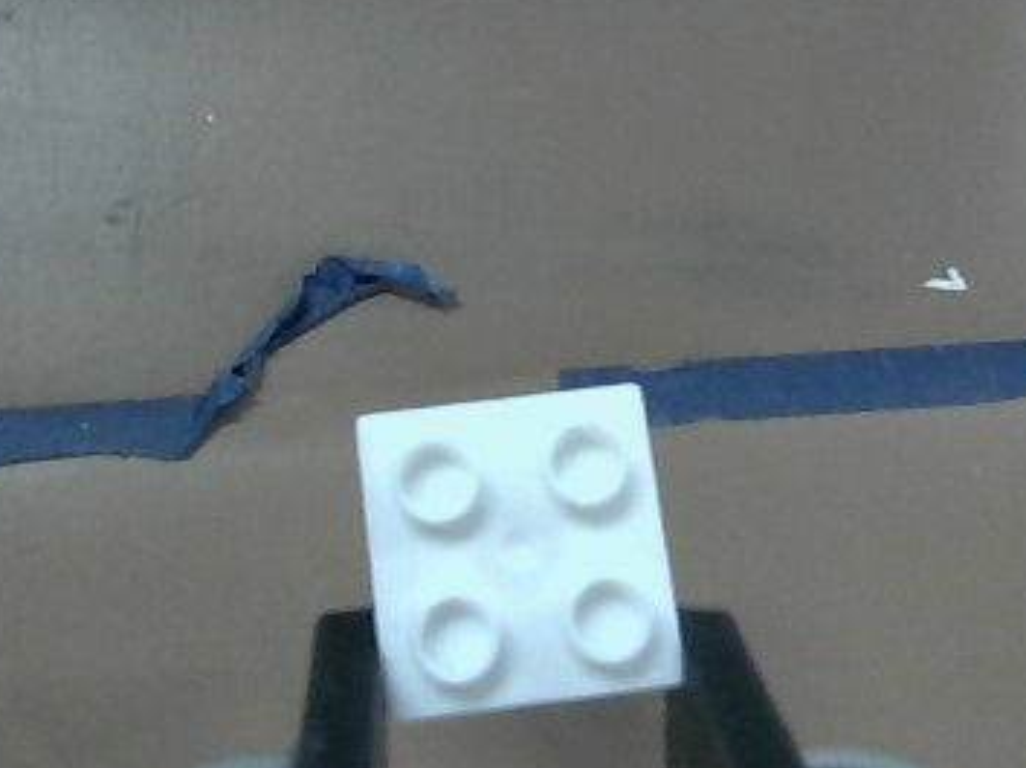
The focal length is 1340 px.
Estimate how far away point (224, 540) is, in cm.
20.3
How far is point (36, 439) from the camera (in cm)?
20.5
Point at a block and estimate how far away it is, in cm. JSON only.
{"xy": [520, 572], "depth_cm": 14.1}
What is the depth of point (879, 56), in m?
0.237
